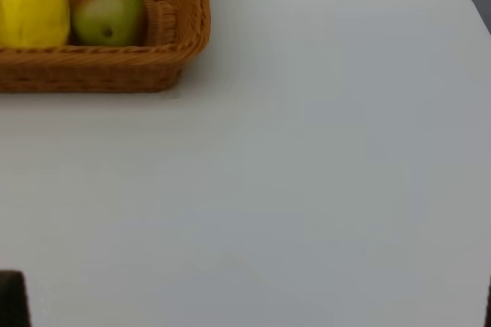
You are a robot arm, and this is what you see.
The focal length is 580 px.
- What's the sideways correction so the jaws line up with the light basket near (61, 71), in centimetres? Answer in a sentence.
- I'd say 16.6 cm to the left.
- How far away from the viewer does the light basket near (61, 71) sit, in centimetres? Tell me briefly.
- 52.1 cm or so.
